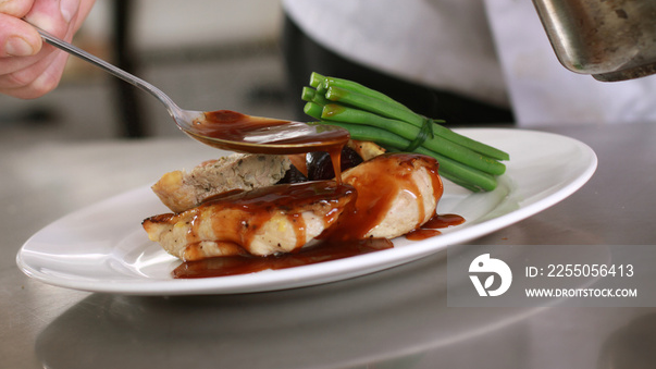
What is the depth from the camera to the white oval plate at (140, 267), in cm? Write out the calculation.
Edges: (22, 271), (596, 165)
Physical size across the view ≈ 25.8 cm
Apparent size = √((596 − 22)² + (271 − 165)²) = 584 px
Focal length ≈ 1670 px
Depth = focal length × physical size ÷ apparent size = 1670 × 25.8 ÷ 584 = 73.8 cm
